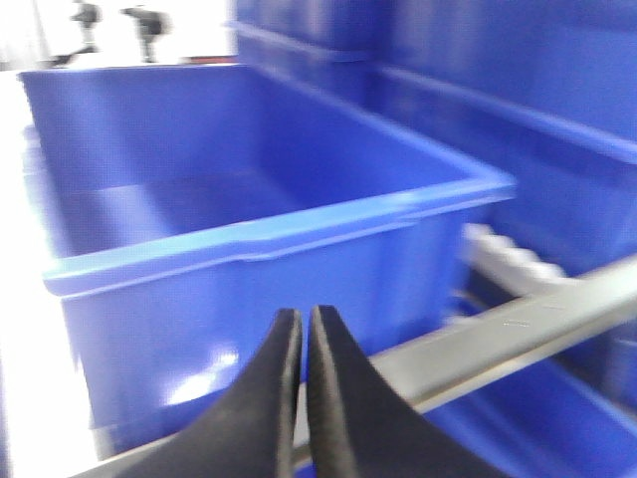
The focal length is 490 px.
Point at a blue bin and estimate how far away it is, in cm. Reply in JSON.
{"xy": [226, 194], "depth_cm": 72.8}
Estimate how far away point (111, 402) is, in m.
0.33
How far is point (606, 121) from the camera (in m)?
0.52
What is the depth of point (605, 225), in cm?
54.4
